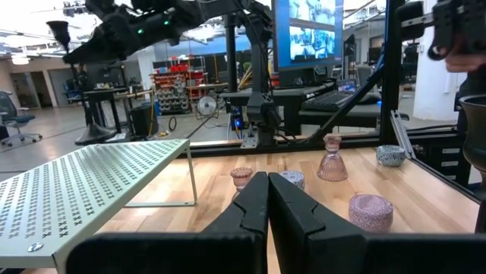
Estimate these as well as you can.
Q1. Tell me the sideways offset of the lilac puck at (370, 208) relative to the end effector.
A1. For the lilac puck at (370, 208): 0.182 meters to the right.

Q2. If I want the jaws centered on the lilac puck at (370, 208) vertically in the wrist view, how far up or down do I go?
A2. 0.173 meters down in the wrist view.

